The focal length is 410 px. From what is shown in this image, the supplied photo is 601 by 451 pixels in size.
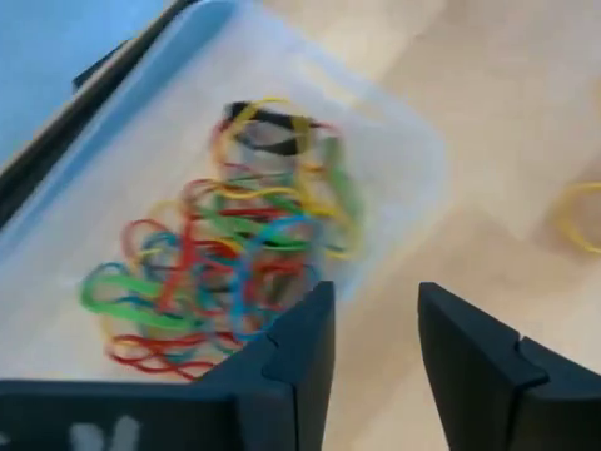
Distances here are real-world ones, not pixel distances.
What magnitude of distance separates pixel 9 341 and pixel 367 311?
214mm

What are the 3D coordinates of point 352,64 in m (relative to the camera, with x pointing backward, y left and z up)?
(-0.259, -0.034, 0.103)

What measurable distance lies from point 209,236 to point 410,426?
0.165 meters

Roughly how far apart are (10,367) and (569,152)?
0.371 m

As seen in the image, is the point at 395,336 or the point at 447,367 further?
the point at 395,336

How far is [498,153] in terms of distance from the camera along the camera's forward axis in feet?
0.830

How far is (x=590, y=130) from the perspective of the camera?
25.3 centimetres

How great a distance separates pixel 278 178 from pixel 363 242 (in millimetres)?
65

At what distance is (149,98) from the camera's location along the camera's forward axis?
259mm

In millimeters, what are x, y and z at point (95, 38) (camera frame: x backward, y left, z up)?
(-259, 127, 116)

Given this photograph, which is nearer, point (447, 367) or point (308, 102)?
point (447, 367)

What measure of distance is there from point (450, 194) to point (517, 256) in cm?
5.8

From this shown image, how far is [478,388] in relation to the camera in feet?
0.219

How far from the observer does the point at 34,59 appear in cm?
26.0

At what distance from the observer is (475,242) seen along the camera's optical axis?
0.249 metres

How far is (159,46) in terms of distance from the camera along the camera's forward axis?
10.10 inches

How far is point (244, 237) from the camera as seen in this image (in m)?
0.227

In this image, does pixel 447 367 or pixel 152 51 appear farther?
pixel 152 51

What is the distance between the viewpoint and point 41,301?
25.1 cm

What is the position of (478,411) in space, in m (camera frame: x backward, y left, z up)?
(-0.067, -0.031, -0.032)

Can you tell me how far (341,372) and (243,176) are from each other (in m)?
0.134
